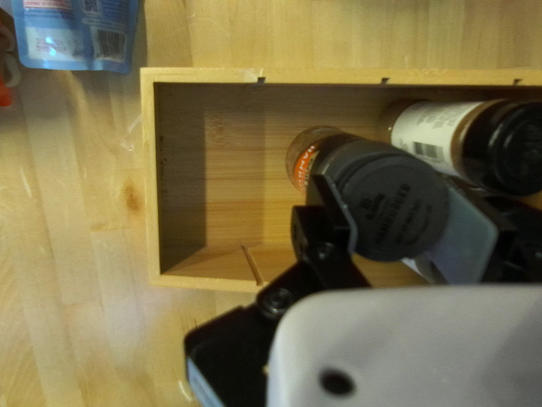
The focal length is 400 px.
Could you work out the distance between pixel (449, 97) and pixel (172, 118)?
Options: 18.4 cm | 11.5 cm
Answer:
18.4 cm
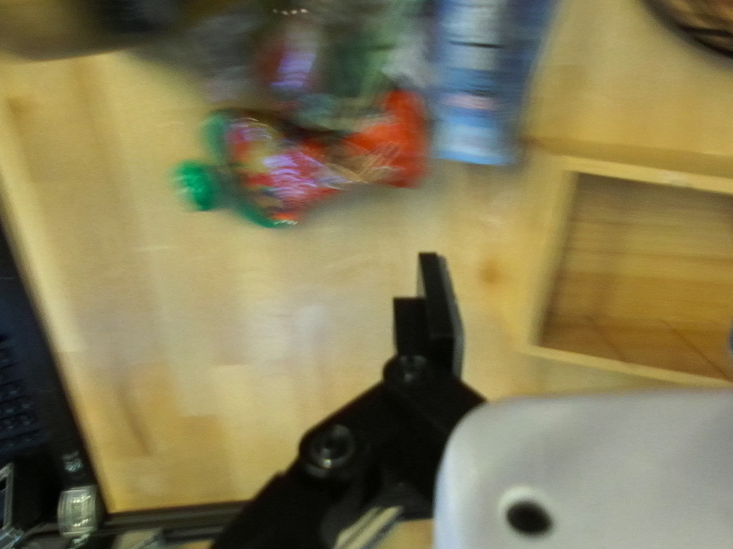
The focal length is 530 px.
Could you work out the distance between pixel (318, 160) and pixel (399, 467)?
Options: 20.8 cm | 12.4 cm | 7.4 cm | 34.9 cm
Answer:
20.8 cm
